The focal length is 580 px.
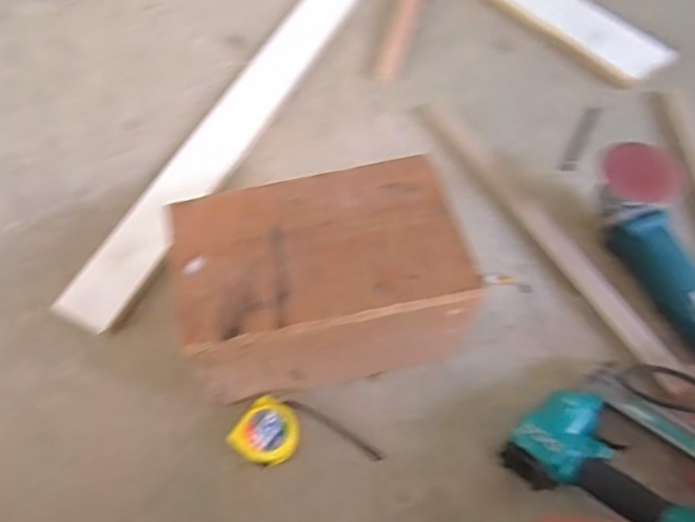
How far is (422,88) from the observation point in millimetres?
1001

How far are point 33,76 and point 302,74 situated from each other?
511 mm

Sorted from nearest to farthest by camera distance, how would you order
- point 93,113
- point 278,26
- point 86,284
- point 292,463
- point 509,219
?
point 292,463 < point 86,284 < point 509,219 < point 93,113 < point 278,26

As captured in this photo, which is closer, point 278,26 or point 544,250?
point 544,250

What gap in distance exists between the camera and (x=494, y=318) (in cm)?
81.6

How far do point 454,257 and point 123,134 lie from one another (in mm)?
630

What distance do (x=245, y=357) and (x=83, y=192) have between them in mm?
470

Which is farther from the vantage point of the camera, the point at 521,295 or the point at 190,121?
the point at 190,121

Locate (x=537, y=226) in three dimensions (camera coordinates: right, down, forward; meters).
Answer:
(0.256, -0.050, 0.841)

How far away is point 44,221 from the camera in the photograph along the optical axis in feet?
2.763

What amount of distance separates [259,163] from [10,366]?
0.461 metres

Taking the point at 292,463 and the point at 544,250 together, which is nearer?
the point at 292,463

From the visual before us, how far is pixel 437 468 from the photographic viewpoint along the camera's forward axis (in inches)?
26.77

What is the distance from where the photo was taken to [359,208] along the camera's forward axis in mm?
628

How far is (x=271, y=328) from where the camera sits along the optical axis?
55.5 centimetres

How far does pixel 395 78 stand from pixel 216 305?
62.0 centimetres

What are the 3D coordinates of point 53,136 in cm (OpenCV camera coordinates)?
(-50.9, -21.6, 93.6)

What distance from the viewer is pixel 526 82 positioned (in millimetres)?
1025

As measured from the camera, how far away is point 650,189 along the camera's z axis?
795 mm

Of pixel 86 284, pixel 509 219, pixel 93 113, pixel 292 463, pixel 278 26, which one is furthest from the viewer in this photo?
pixel 278 26

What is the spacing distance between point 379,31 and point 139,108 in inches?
18.08

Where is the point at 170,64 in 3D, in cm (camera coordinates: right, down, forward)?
(-33.3, -36.8, 103.6)

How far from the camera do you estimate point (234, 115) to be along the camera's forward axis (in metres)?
0.963
